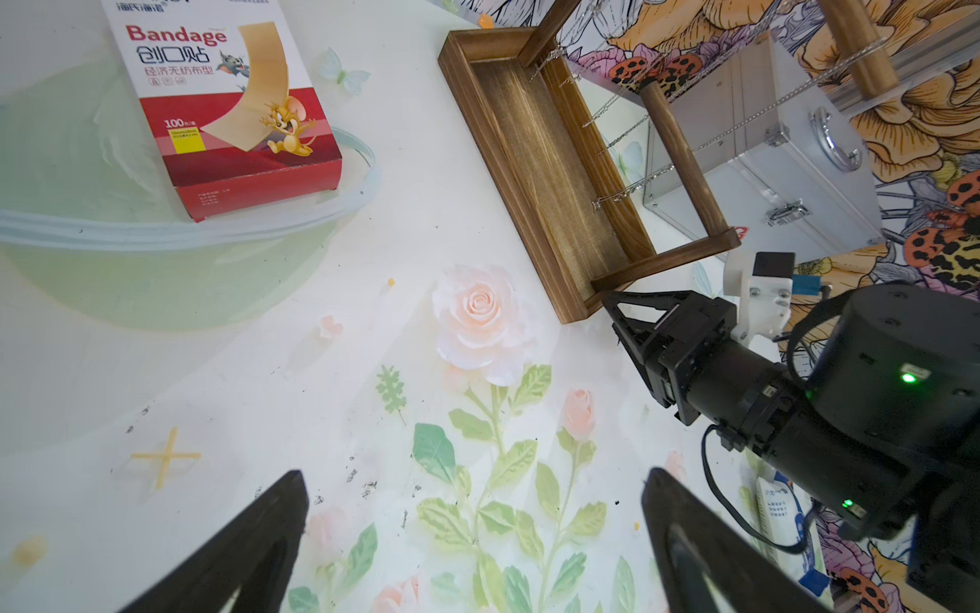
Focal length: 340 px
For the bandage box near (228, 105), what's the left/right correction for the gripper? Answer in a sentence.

It comes to 16.7 cm to the left.

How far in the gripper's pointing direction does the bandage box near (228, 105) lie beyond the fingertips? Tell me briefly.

Close to 19.5 cm.

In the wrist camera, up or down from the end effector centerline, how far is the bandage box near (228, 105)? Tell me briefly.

Approximately 9.1 cm up.

